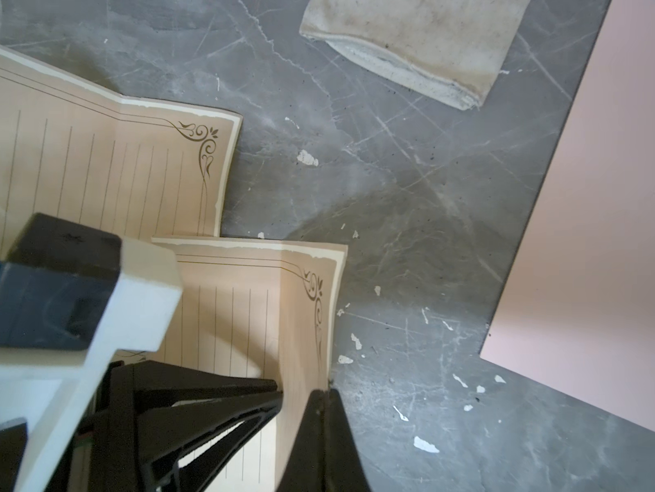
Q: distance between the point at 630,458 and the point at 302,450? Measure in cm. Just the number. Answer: 22.5
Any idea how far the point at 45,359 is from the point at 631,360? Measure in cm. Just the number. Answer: 27.9
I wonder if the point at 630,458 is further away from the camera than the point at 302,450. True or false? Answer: True
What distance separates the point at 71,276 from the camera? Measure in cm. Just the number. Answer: 7.0
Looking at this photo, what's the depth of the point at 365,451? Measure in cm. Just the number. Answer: 18.4
